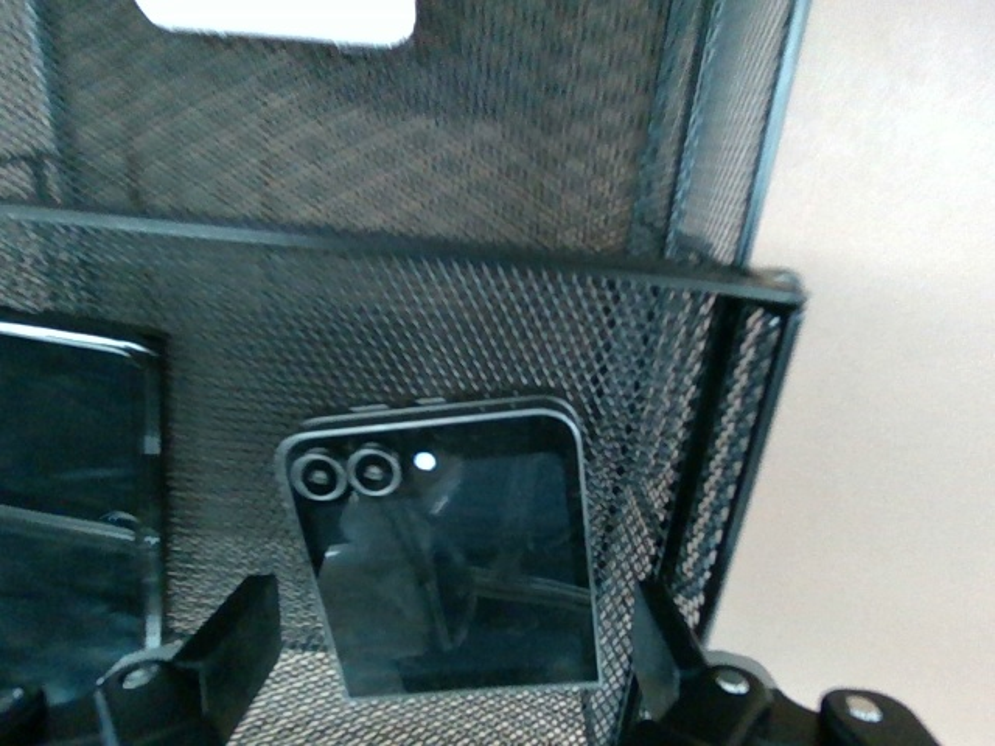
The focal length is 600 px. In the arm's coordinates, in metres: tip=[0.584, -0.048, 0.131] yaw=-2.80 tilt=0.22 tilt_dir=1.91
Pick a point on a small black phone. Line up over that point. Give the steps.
Small black phone: at (440, 516)
Going straight down, the gripper lands at: (465, 550)
Gap right in the image ≈ -0.007 m
Gap up in the image ≈ 0.013 m
Image right, in the arm's axes = (cos(yaw), sin(yaw)) = (cos(-2.80), sin(-2.80)) = (-0.942, -0.335)
Image up, in the arm's axes = (-sin(yaw), cos(yaw)) = (0.335, -0.942)
Move = gap right · image right + gap up · image up = -0.007 · (-0.942, -0.335) + 0.013 · (0.335, -0.942) = (0.011, -0.010) m
Target = tip + move = (0.584, -0.048) + (0.011, -0.010) = (0.595, -0.058) m
Distance to move = √(0.011² + (-0.010)²) = 0.015 m
Lined up before the move (within 0.02 m)? 0.015 < 0.02, so yes
